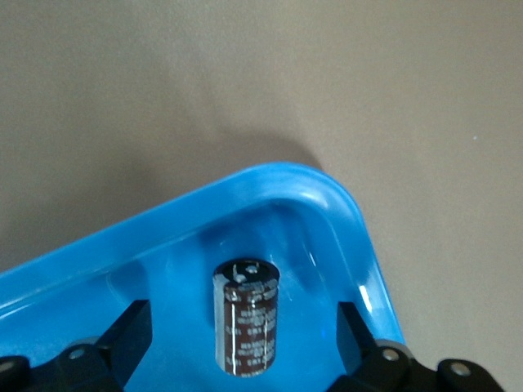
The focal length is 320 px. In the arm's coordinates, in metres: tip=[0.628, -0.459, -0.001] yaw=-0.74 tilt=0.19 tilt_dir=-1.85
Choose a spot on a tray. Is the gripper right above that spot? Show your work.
Tray: pixel (283, 214)
Where the gripper would land: (244, 319)
Offset right in the picture ≈ 0.022 m
Offset up in the picture ≈ 0.055 m
Picture right, in the arm's axes = (cos(yaw), sin(yaw)) = (cos(-0.74), sin(-0.74)) = (0.738, -0.674)
Picture up, in the arm's axes = (-sin(yaw), cos(yaw)) = (0.674, 0.738)
Move = offset right * picture right + offset up * picture up = 0.022 * (0.738, -0.674) + 0.055 * (0.674, 0.738) = (0.053, 0.026) m
New position = tip + move = (0.628, -0.459) + (0.053, 0.026) = (0.681, -0.433) m
Length of the move = sqrt(0.053^2 + 0.026^2) = 0.059 m
Lined up (within 0.02 m)? 0.059 >= 0.02, so no
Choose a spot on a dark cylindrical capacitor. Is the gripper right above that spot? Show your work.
Dark cylindrical capacitor: pixel (246, 282)
Where the gripper would land: (244, 319)
Offset right in the picture ≈ 0.002 m
Offset up in the picture ≈ 0.032 m
Picture right, in the arm's axes = (cos(yaw), sin(yaw)) = (cos(-0.74), sin(-0.74)) = (0.738, -0.674)
Picture up, in the arm's axes = (-sin(yaw), cos(yaw)) = (0.674, 0.738)
Move = offset right * picture right + offset up * picture up = 0.002 * (0.738, -0.674) + 0.032 * (0.674, 0.738) = (0.023, 0.022) m
New position = tip + move = (0.628, -0.459) + (0.023, 0.022) = (0.651, -0.437) m
Length of the move = sqrt(0.023^2 + 0.022^2) = 0.032 m
Lined up (within 0.02 m)? 0.032 >= 0.02, so no
